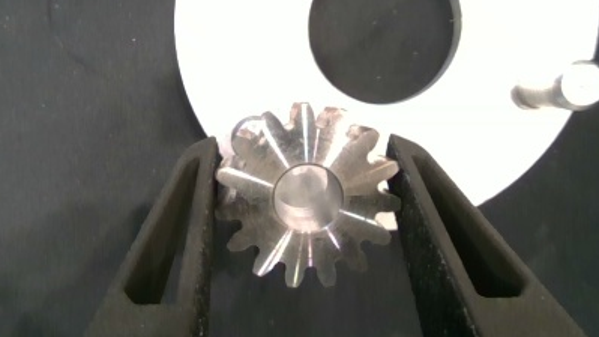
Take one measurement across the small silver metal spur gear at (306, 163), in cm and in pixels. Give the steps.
Physical span ≈ 3.6 cm
Endpoints: (304, 102), (310, 266)
Span in the image = √((310 − 304)² + (266 − 102)²) = 164 px
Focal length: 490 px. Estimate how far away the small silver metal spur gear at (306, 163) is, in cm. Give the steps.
Distance from the camera = focal length × physical span ÷ span in the image = 490 × 3.6 ÷ 164 = 10.8 cm
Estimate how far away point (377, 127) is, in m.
0.162
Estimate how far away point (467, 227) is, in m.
0.092
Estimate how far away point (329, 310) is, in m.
0.181
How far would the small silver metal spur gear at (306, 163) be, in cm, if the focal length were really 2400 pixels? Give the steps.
Distance from the camera = focal length × physical span ÷ span in the image = 2400 × 3.6 ÷ 164 = 52.7 cm
